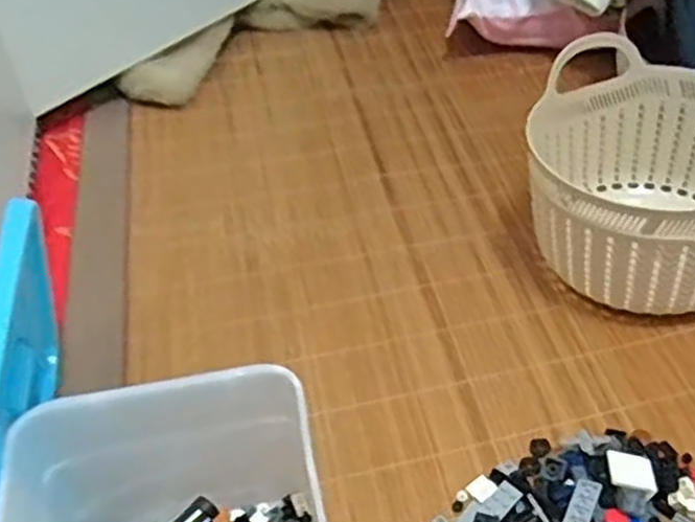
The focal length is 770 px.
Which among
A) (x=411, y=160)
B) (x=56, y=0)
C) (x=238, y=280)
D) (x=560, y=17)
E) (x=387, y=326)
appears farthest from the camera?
(x=56, y=0)

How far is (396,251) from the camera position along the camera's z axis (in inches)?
28.21

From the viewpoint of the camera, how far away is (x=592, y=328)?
2.016ft

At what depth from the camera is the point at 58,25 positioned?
104.8cm

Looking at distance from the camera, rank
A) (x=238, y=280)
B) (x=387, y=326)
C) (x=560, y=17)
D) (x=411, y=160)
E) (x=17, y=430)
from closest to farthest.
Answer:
(x=17, y=430)
(x=387, y=326)
(x=238, y=280)
(x=411, y=160)
(x=560, y=17)

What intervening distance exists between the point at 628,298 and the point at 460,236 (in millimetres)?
183

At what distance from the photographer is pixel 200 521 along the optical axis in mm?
408

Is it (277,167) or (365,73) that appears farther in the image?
(365,73)

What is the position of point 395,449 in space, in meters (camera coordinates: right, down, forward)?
(0.035, 0.135, 0.549)

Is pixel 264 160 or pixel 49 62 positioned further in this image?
pixel 49 62

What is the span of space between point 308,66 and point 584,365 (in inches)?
22.54

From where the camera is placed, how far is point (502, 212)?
74.8 centimetres

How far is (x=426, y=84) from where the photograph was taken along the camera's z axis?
37.72 inches

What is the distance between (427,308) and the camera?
0.655 meters

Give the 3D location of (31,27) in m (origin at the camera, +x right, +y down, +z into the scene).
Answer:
(-0.347, -0.261, 1.038)

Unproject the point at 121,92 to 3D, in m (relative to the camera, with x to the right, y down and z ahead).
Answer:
(-0.238, -0.182, 0.973)

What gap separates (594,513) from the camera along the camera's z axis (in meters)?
0.463

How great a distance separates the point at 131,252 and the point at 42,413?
0.329 metres

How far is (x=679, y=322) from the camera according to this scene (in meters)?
0.599

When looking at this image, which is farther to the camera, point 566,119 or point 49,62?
point 49,62

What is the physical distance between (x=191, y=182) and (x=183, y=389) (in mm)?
411

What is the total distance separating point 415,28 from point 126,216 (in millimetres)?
471

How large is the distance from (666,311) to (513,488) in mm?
213
